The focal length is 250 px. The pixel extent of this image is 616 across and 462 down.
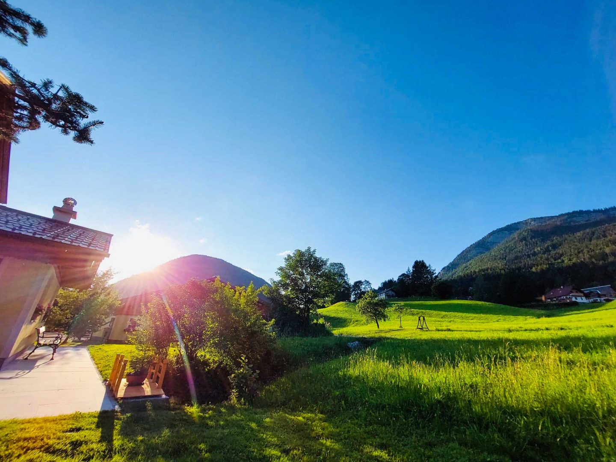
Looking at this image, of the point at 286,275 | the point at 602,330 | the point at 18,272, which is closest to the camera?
the point at 18,272

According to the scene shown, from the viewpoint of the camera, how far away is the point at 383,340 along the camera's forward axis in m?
16.9

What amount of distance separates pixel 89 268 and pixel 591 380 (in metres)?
16.8

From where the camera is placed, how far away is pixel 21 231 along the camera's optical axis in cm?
622

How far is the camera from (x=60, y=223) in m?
8.89

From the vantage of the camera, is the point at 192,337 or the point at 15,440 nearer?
the point at 15,440

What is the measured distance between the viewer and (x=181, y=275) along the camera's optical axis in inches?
2657

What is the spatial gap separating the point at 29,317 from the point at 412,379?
11.9m

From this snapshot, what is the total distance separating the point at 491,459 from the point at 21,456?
21.3 feet

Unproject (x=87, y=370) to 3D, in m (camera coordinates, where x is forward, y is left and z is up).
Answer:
(9.41, 8.32, -5.26)

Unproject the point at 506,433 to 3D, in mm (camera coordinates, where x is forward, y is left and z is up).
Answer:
(4246, -3380, -3446)

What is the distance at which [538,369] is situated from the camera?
19.2 feet

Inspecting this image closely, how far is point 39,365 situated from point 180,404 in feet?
21.3

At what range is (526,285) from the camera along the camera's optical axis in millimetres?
71688

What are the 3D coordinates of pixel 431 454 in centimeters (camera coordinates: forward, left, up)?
(384, -191, -344)

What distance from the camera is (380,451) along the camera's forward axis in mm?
4008

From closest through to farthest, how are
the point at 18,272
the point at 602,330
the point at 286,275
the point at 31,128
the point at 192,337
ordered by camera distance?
1. the point at 31,128
2. the point at 18,272
3. the point at 192,337
4. the point at 602,330
5. the point at 286,275

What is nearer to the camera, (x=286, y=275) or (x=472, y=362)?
(x=472, y=362)

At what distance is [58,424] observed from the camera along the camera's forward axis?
4414mm

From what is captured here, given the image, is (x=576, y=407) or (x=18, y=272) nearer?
(x=576, y=407)

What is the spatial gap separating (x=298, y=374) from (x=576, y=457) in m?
7.59

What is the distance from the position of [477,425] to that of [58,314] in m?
29.2

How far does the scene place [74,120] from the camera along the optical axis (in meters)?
3.71
